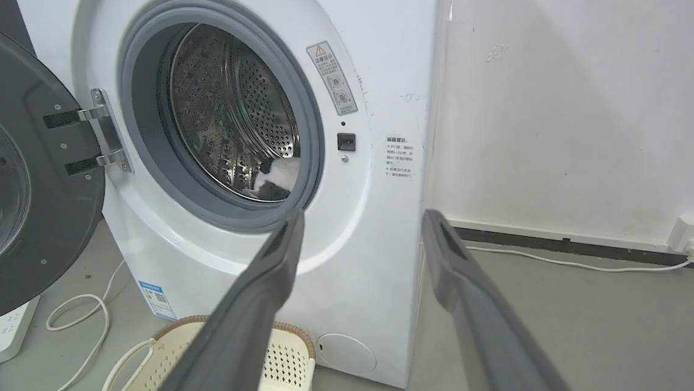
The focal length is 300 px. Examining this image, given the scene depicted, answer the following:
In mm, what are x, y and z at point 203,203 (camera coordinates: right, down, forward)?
(-257, 15, 543)

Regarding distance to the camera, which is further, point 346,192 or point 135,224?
point 135,224

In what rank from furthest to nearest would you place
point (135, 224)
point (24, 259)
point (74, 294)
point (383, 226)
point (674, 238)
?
point (74, 294)
point (674, 238)
point (135, 224)
point (24, 259)
point (383, 226)

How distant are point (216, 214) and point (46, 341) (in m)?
0.64

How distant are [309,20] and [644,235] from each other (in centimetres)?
99.2

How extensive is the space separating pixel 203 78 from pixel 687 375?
1102 mm

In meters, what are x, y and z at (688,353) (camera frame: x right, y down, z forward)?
(0.743, 0.338, 0.554)

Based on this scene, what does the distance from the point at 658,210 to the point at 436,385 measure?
0.74 m

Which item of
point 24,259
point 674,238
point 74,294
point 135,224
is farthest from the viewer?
point 74,294

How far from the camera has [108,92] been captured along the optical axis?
1.616 ft

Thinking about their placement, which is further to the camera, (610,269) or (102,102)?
(610,269)

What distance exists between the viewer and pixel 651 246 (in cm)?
75.6

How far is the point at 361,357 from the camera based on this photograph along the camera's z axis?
0.53 metres

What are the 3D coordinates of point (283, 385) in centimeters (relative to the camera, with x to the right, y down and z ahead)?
(-12.5, 37.3, 55.2)

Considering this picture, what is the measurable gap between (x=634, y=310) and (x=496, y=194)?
1.435ft

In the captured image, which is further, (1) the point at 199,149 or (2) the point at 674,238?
(2) the point at 674,238

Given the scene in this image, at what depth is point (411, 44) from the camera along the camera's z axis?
305 millimetres

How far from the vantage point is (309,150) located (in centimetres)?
40.5

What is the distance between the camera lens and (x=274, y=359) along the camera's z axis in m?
0.54

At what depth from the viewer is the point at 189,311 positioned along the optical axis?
0.64 m

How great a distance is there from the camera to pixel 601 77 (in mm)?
667

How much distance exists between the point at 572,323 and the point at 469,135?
0.53m

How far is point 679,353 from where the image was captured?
55.8 centimetres
